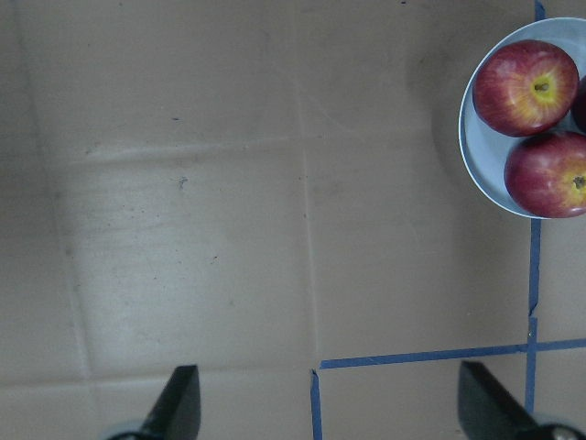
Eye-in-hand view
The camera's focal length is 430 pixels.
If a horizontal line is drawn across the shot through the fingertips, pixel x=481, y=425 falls below it.
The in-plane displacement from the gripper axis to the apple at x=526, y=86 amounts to 7 inches right and 6 inches up.
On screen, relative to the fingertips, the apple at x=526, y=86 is higher.
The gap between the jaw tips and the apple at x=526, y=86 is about 12 inches.
